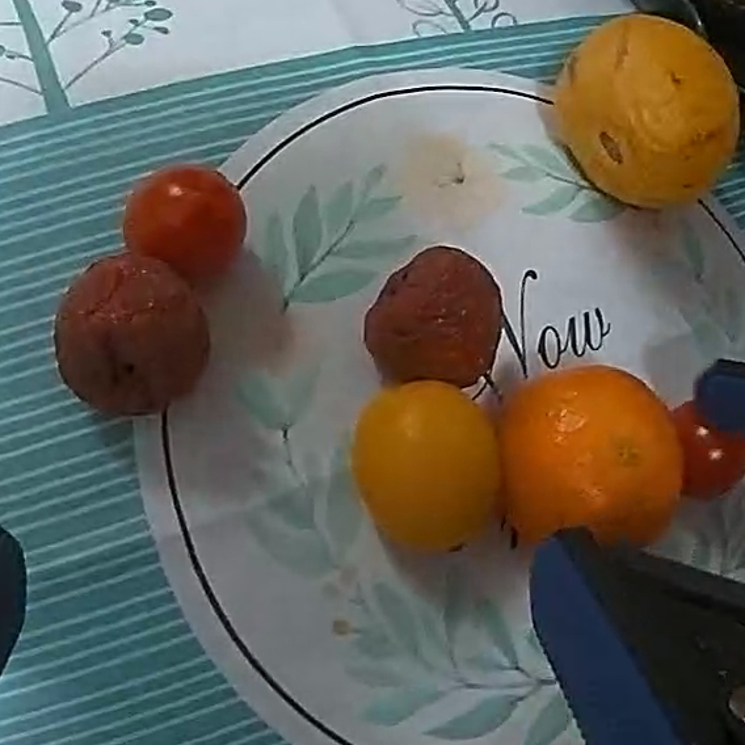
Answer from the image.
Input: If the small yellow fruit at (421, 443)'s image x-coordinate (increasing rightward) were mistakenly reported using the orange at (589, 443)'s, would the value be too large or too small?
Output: too large
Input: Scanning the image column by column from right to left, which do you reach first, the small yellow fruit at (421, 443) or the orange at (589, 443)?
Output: the orange
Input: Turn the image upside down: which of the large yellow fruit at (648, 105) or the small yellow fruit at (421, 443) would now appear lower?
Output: the large yellow fruit
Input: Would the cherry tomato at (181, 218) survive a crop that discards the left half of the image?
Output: no
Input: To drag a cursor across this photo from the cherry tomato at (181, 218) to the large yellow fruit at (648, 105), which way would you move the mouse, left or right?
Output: right
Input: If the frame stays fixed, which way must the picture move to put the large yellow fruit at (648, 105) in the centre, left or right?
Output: left
